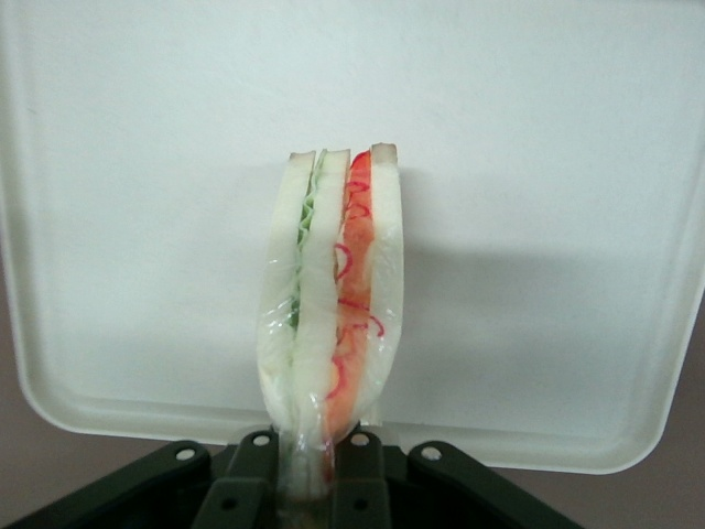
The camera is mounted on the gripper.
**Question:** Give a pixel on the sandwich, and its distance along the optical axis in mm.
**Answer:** [332, 299], 139 mm

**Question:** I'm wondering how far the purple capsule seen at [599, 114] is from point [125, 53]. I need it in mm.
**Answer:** I don't see any purple capsule in this image.

